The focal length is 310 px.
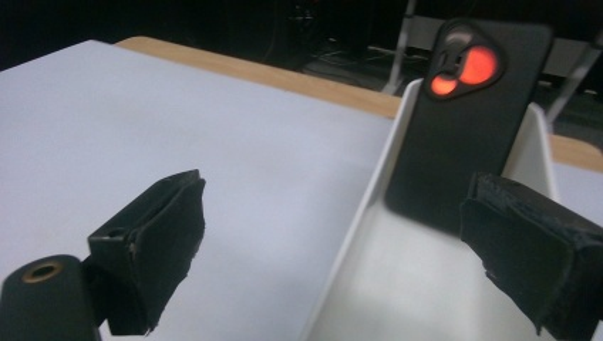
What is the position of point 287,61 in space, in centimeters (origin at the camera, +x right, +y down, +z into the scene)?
(-7.2, -60.1, 171.7)

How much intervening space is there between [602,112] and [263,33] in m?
1.800

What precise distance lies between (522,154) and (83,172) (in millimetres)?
390

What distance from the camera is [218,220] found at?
10.46 inches

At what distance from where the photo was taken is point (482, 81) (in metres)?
0.231

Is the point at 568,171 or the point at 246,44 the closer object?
the point at 568,171

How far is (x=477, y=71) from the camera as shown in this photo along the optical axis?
0.233 meters

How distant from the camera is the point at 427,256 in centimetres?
24.0

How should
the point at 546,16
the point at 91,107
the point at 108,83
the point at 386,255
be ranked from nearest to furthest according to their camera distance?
1. the point at 386,255
2. the point at 91,107
3. the point at 108,83
4. the point at 546,16

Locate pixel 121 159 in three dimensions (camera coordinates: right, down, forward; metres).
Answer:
(-0.187, -0.010, 0.320)

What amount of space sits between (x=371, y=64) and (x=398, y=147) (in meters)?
1.862

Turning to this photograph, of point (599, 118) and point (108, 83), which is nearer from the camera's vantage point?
point (108, 83)

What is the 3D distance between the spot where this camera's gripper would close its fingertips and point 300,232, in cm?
15.4

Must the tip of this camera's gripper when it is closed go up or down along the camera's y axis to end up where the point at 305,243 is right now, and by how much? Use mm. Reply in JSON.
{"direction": "down", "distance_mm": 53}

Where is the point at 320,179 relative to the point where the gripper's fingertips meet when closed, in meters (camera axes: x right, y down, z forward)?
(0.011, 0.003, 0.193)

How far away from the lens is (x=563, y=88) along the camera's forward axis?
53.45 inches

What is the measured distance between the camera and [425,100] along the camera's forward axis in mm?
249

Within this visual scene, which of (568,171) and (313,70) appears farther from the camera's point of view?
(313,70)

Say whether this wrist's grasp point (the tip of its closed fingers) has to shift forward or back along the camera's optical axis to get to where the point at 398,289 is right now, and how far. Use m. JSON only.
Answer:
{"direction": "forward", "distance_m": 0.108}

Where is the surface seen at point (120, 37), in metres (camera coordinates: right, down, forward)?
(-0.773, -0.567, 1.313)

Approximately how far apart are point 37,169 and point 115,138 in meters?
0.076

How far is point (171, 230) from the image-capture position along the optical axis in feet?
0.239

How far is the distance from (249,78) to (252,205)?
287 millimetres

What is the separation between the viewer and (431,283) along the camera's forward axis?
0.734ft

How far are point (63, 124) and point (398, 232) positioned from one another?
1.287 feet

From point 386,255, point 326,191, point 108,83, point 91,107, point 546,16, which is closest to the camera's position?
point 386,255

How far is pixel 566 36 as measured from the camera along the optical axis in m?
1.302
